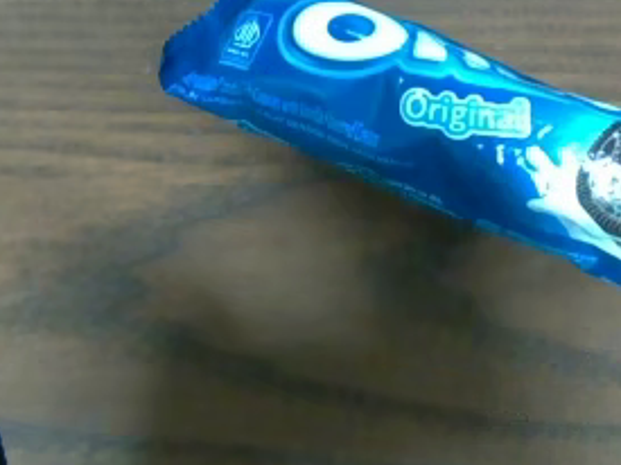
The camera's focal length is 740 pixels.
From where the camera is, is the point at (504, 109) the more distant one compared to the point at (156, 337)?
A. Yes
B. No
-> B
What depth would a depth sensor at the camera report for the point at (175, 48)?
A. 7.7 inches
B. 3.6 inches
-> A
How much distance separates the camera from the point at (364, 229)?
A. 8.3 inches
B. 1.7 inches
C. 3.8 inches
D. 0.8 inches
-> A
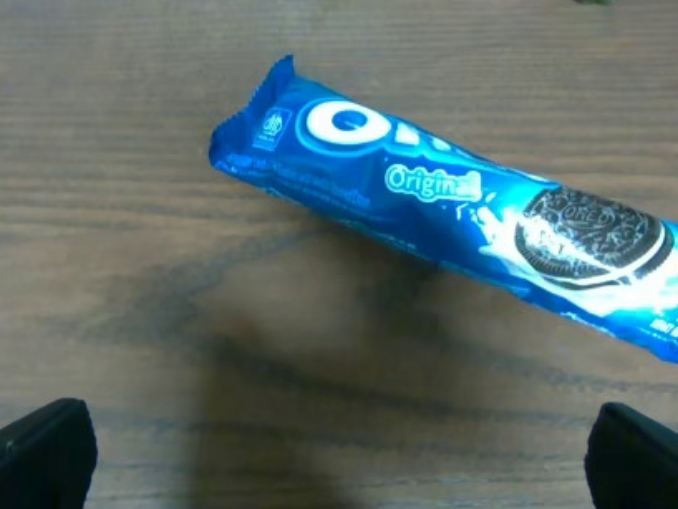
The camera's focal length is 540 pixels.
From where the camera is, is the point at (320, 53) the more distant one compared to the point at (377, 458)?
A. No
B. Yes
-> B
What depth would a depth sensor at the camera report for the point at (300, 461)?
A. 22.9 inches
B. 7.3 inches
C. 10.7 inches
D. 15.7 inches
-> B
How much distance separates the camera from the point at (524, 159)?
A. 19.0 inches
B. 86.5 inches
C. 8.9 inches
D. 40.5 inches
-> C
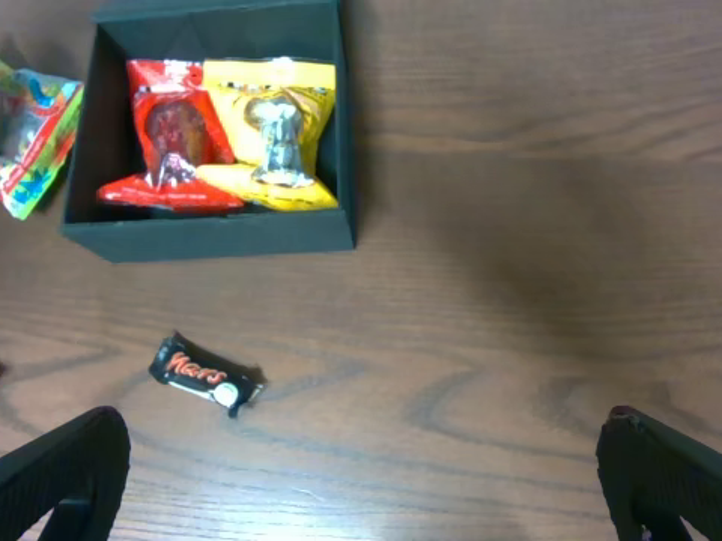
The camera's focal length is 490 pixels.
From where the camera is, is the point at (518, 454) the more distant one compared to the point at (12, 271)?
A. Yes
B. No
-> B
What depth would a depth sensor at the camera report for the point at (391, 271)?
A. 15.2 inches
B. 64.0 inches
C. 31.2 inches
-> A
How much distance separates the camera from the point at (315, 307)?
A. 15.0 inches
B. 28.3 inches
-> A
